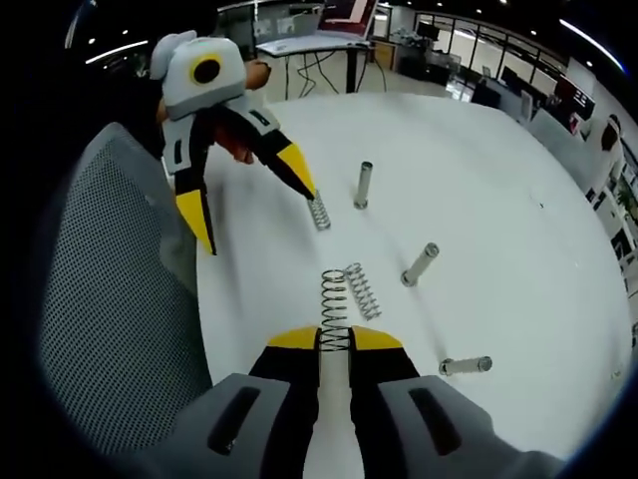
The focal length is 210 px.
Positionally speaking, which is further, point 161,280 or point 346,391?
point 161,280

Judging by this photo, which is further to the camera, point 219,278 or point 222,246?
point 222,246

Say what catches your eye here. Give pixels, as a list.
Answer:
- spring (334, 304)

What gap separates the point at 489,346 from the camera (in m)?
0.146

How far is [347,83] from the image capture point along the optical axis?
67.8 centimetres

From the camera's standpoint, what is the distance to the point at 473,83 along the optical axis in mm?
2691

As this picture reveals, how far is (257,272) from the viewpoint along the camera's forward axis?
0.652 feet

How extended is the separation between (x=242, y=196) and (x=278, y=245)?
3.82 inches

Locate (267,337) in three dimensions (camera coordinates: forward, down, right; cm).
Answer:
(16.3, 8.8, -5.1)

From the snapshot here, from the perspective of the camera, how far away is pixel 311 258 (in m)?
0.207

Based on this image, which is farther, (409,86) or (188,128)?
(409,86)

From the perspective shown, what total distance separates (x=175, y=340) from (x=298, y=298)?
0.141 m

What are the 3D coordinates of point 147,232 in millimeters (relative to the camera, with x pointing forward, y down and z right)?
(172, -5, -200)

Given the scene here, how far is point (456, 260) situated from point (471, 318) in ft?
0.223

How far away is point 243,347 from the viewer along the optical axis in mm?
157

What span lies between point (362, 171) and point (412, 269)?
0.347 feet

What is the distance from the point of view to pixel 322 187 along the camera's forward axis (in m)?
0.265

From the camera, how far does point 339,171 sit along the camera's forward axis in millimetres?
285
